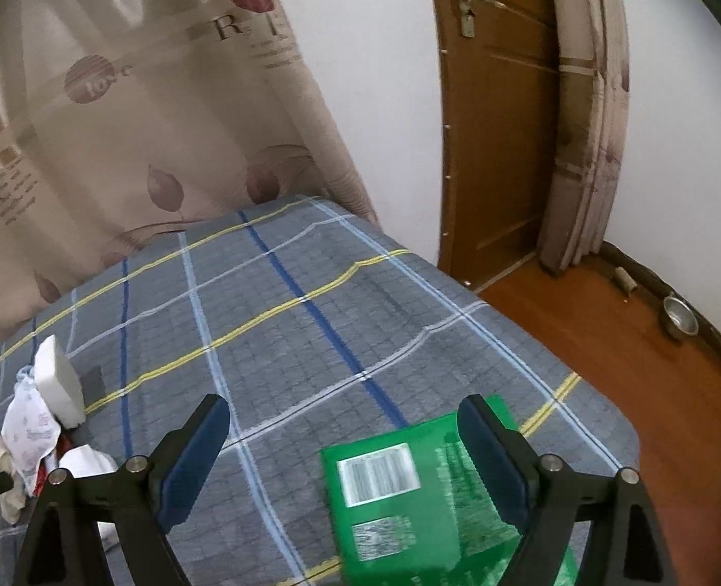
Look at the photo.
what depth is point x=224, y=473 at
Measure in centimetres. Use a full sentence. Along the camera's viewing axis, point x=224, y=473 is 17.3 centimetres out.
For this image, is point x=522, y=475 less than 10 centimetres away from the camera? Yes.
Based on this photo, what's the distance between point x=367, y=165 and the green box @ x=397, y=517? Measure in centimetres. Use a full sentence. Point x=367, y=165 and the green box @ x=397, y=517 sit about 60.6 centimetres from each other.
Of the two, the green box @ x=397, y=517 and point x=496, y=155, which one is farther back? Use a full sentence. Of the green box @ x=397, y=517 and point x=496, y=155, the camera is farther from point x=496, y=155.
